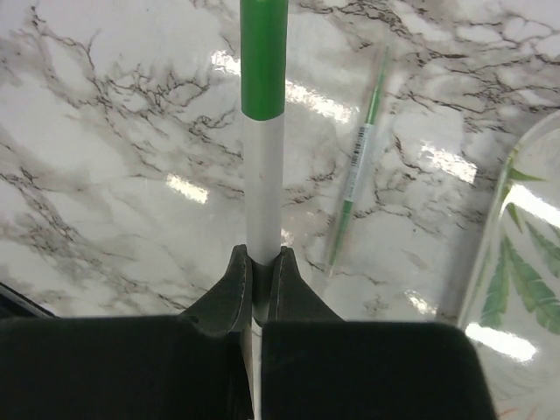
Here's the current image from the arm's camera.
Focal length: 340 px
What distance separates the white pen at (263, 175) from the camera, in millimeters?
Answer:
107 mm
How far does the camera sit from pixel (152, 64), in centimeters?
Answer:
23.7 cm
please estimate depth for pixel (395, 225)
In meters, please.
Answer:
0.221 m
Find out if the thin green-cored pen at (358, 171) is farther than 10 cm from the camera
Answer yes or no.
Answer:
Yes
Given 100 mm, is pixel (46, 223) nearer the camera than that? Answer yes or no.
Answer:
No
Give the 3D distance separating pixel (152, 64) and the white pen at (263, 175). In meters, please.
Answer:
0.179 m
